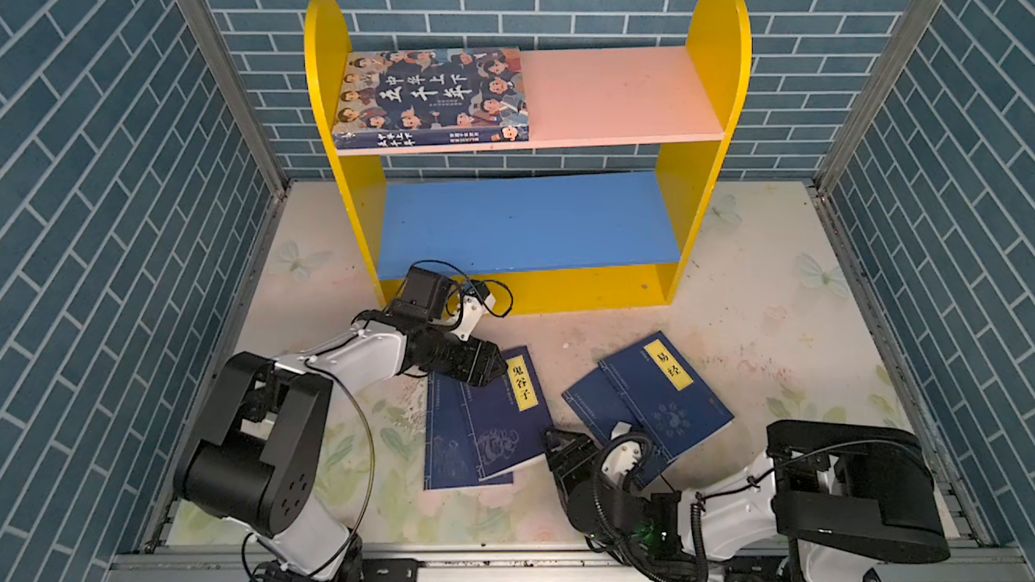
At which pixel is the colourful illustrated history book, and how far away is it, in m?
(427, 95), 0.736 m
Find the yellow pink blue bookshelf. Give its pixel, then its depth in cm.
(595, 209), 102.8 cm
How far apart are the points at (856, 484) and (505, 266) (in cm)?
57.3
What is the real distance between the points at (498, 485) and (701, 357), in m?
0.394
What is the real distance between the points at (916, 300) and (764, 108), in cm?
44.2
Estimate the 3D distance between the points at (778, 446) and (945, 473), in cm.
61.2
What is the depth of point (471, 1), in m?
0.971
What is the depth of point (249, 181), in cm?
118.0
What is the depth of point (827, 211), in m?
1.265
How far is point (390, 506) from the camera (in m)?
0.828
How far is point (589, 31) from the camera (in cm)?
101.1
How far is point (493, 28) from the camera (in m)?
1.012
